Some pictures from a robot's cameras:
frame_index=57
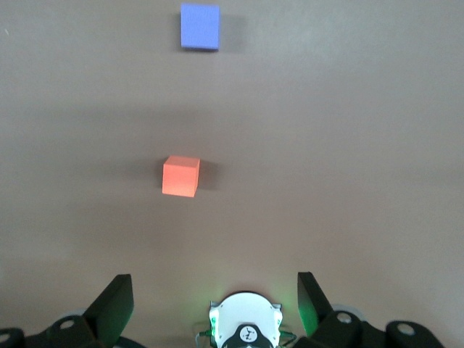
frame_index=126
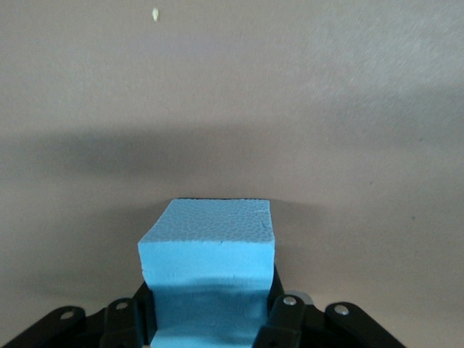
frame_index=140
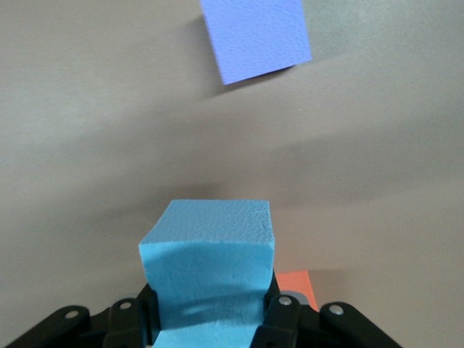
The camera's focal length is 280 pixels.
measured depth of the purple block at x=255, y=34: 0.177m
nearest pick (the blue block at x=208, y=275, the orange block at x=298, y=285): the blue block
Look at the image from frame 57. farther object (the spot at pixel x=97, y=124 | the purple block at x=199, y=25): the spot at pixel x=97, y=124
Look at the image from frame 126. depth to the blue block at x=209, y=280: 0.126m
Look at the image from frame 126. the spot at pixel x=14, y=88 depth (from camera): 0.167m
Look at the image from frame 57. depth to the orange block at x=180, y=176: 0.531m
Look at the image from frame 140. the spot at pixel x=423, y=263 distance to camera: 0.298m
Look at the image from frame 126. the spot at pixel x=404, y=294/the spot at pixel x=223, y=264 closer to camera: the spot at pixel x=223, y=264
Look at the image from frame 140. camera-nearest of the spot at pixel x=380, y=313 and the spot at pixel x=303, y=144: the spot at pixel x=303, y=144
